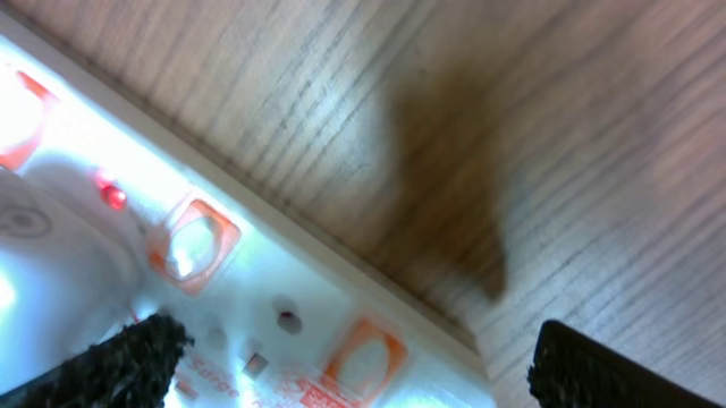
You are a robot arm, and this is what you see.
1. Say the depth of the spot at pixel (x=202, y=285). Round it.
About 0.10m
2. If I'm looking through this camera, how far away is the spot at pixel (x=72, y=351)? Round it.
About 0.08m
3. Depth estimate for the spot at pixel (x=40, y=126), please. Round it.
About 0.09m
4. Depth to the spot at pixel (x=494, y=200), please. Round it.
About 0.11m
